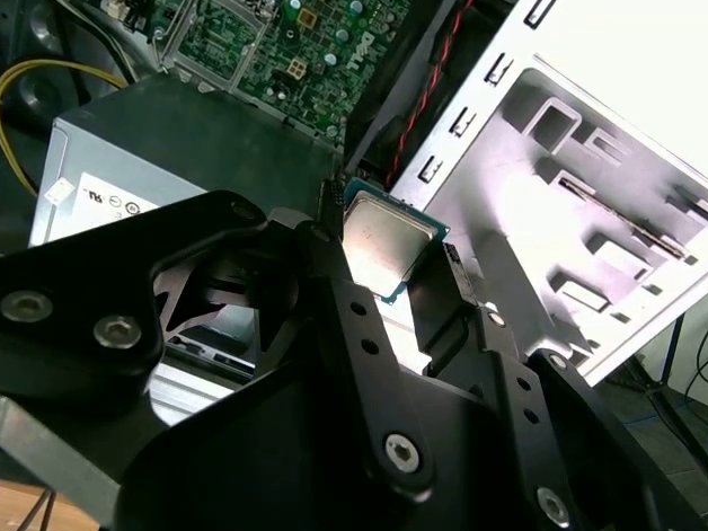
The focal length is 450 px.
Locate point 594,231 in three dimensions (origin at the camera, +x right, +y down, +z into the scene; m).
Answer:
(0.208, -0.029, 0.385)

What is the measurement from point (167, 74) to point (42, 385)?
0.275 metres

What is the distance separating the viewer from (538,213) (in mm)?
376

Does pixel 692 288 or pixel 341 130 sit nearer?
pixel 341 130

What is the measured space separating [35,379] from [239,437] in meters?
0.029

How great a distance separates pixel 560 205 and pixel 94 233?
367mm

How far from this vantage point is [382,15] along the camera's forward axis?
288 millimetres

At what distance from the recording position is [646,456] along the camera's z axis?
0.093 meters

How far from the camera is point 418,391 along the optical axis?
0.086 meters

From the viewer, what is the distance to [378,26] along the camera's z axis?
0.958 feet

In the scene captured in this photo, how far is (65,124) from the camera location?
18.9cm

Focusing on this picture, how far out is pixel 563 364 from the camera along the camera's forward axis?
115 mm

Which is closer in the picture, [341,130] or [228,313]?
[228,313]

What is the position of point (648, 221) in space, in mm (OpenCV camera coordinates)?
(251, -37, 378)

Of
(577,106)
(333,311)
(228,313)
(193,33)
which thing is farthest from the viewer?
(577,106)

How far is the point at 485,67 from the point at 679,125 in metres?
0.270

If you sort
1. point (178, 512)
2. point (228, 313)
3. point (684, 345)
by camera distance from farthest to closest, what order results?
point (684, 345) > point (228, 313) > point (178, 512)

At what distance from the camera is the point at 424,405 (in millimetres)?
84

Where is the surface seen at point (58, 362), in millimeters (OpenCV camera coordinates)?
(-41, 13, 60)

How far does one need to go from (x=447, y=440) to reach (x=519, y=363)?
3.2 centimetres

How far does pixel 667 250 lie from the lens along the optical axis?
36.6 centimetres

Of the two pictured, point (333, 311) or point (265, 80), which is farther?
point (265, 80)

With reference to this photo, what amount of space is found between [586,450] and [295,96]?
28.7 centimetres
